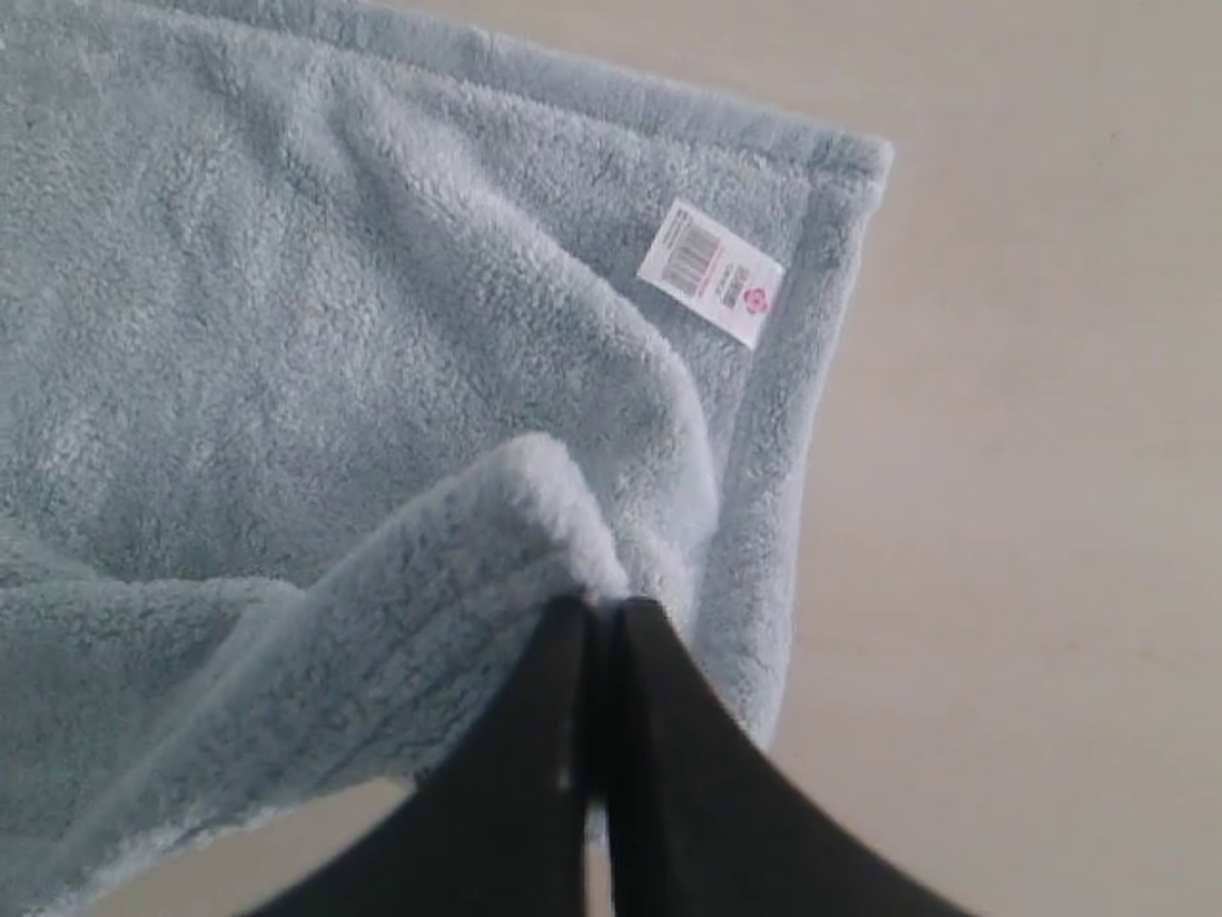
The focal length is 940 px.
the white label width estimate: 3.0 centimetres
the white label observed depth: 31.8 centimetres
range to the towel: 29.9 centimetres
the white label end-to-end length: 4.6 centimetres
